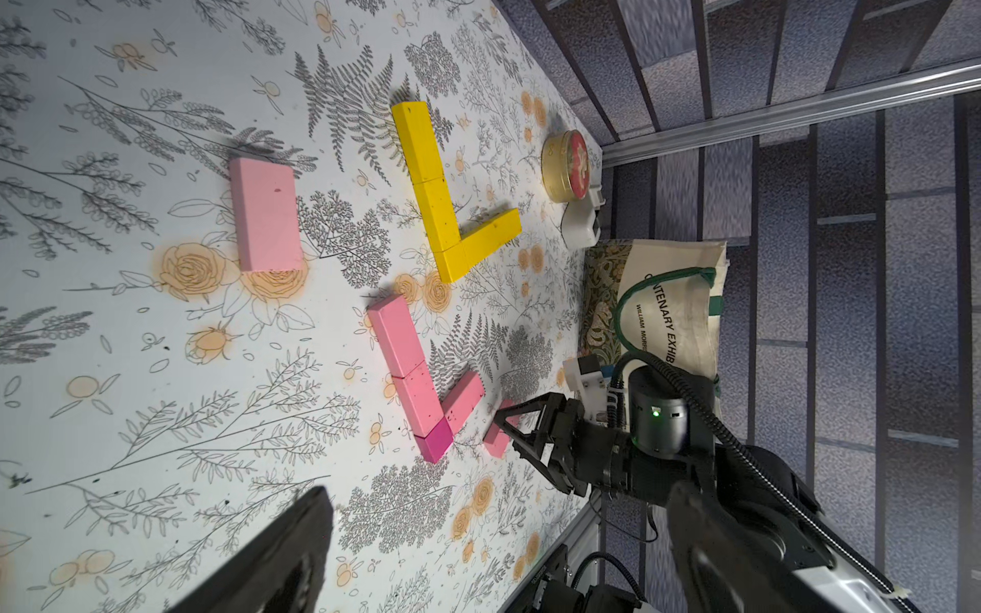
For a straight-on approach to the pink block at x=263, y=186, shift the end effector 134 mm left and 55 mm up.
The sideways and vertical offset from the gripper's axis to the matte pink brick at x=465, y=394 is 31 mm left and 151 mm down.
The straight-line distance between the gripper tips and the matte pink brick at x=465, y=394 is 266 mm.
